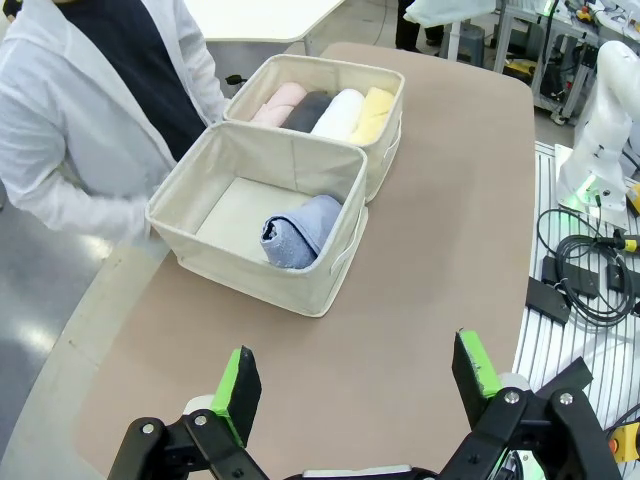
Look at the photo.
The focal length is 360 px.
At what distance from the camera does the light blue towel at (300, 231) appear?
Answer:
Looks like 42.4 cm.
How far away from the viewer does point (164, 92) sit?
Answer:
60.4 cm from the camera.
Between the light blue towel at (300, 231) and point (164, 92), what's the distance?
Answer:
approx 42.3 cm
Check the photo: how much farther is point (114, 277) than point (499, 211)?
Answer:
It's 100.4 cm deeper.
Need depth of point (323, 153) from the camera.
Answer:
Close to 54.4 cm.
Estimate the camera's range to point (130, 108).
Answer:
Somewhere near 51.2 cm.
